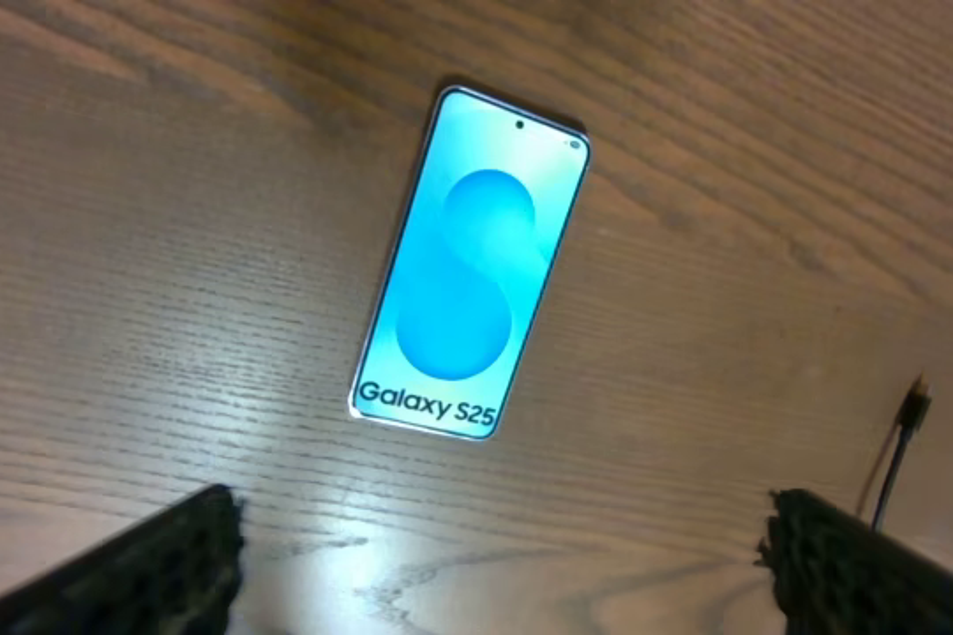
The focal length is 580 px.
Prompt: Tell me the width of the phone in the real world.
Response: 0.068 m.

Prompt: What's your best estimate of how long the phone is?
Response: 0.147 m.

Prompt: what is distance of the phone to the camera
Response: 0.242 m.

